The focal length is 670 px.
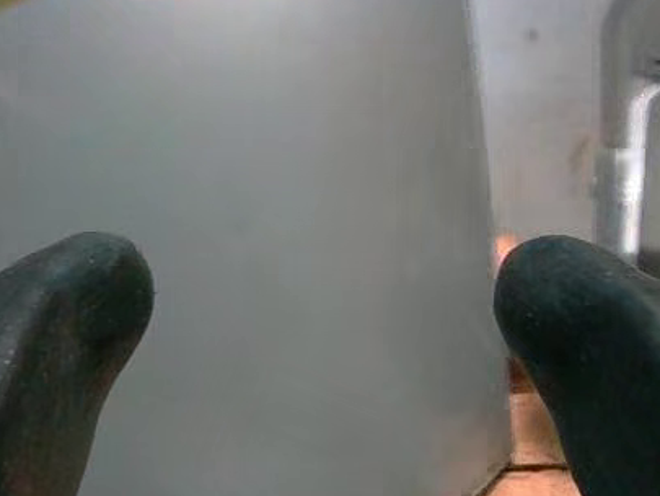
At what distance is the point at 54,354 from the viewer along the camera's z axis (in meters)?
0.070

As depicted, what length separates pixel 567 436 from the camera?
9.0 centimetres

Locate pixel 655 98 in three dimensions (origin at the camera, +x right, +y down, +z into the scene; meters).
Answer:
(0.257, -0.119, 0.542)

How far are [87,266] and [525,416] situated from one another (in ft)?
2.488

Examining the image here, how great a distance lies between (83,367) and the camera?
81mm

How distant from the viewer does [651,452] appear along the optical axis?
0.072 metres

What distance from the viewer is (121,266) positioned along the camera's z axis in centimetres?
9.0

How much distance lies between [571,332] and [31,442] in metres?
0.064

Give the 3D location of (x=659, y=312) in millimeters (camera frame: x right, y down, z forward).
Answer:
(35, 7, 74)

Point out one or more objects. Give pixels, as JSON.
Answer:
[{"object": "fridge door", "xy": [245, 211]}]

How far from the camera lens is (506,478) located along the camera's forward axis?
727 millimetres

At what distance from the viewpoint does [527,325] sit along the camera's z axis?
0.317ft

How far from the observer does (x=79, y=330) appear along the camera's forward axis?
3.07 inches

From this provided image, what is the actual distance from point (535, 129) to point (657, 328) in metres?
0.910
